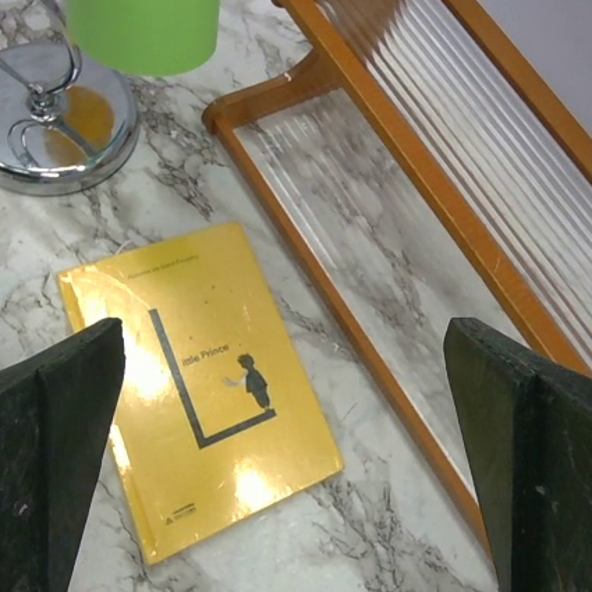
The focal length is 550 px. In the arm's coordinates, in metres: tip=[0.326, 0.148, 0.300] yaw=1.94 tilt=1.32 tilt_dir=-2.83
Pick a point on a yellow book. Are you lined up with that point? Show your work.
Yellow book: at (219, 432)
Spot straight below the gripper: (208, 442)
Error right in the image ≈ 0.008 m
Error up in the image ≈ 0.007 m
Image right, in the arm's axes = (cos(yaw), sin(yaw)) = (cos(1.94), sin(1.94)) = (-0.361, 0.933)
Image up, in the arm's axes = (-sin(yaw), cos(yaw)) = (-0.933, -0.361)
Move = error right × image right + error up × image up = 0.008 × (-0.361, 0.933) + 0.007 × (-0.933, -0.361) = (-0.009, 0.005) m
Goal = tip + move = (0.326, 0.148) + (-0.009, 0.005) = (0.317, 0.153) m
Length of the move = √((-0.009)² + 0.005²) = 0.010 m
Lined up (within 0.02 m)? 0.010 < 0.02, so yes
